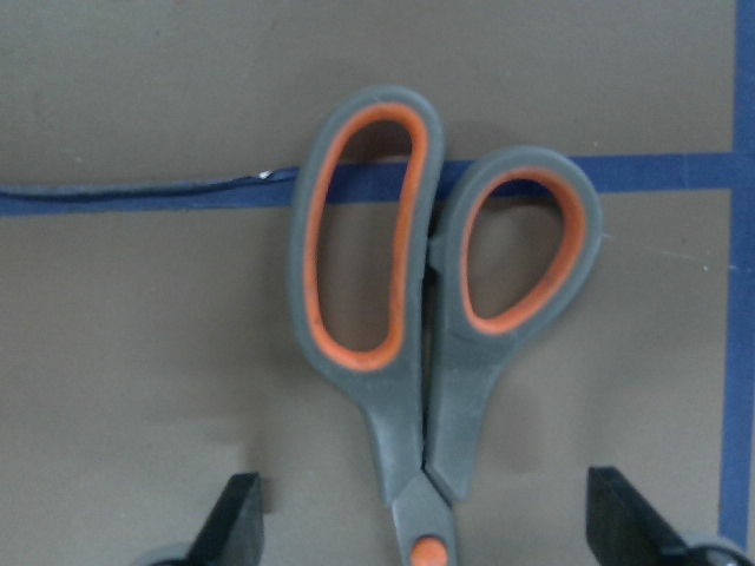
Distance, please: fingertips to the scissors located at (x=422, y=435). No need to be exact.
Approximately 2 cm.
